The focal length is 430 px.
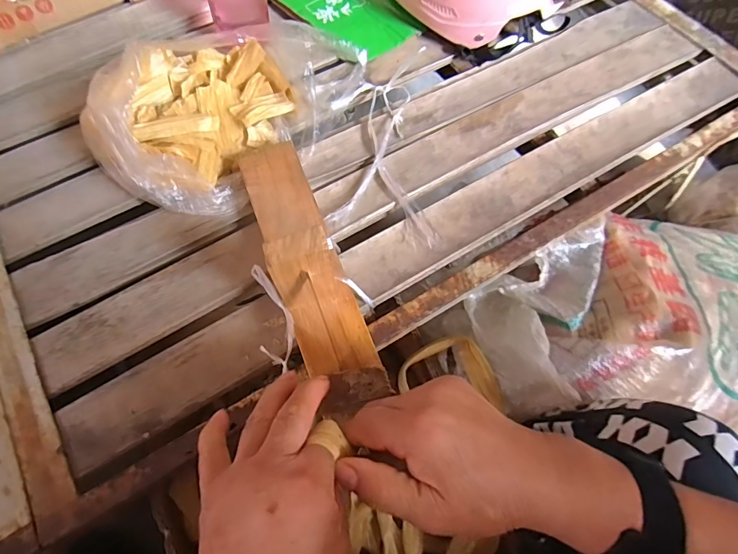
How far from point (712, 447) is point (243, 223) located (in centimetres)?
40.9

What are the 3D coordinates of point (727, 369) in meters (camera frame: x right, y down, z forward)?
(0.394, 0.101, 0.519)

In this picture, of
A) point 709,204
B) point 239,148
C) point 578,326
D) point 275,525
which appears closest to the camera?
point 275,525

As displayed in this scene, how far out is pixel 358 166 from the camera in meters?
0.454

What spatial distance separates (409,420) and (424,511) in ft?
0.145

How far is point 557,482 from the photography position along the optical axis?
0.241 m

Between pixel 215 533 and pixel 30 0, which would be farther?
pixel 30 0

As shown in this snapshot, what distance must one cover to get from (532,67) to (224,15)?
37.6 cm

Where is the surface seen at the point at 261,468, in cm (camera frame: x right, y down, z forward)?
(-5.6, 9.7, 21.6)

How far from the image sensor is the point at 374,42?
0.525m

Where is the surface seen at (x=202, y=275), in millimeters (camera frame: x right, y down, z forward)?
(-158, -2, 389)

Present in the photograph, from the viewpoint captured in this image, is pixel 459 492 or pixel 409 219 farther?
pixel 409 219

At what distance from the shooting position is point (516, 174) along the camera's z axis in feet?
1.531

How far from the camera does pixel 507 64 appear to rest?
533mm

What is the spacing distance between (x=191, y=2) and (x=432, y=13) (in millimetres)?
317

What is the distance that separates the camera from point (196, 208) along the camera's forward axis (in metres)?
0.397

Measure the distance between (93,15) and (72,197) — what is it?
0.941 feet

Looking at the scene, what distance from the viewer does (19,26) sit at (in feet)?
1.573

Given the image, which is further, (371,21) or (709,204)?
(709,204)

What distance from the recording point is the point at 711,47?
582mm

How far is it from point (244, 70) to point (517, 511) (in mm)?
467

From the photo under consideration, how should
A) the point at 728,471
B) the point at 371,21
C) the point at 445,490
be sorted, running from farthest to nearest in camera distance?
the point at 371,21 → the point at 728,471 → the point at 445,490

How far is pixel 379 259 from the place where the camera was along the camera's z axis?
1.360 ft
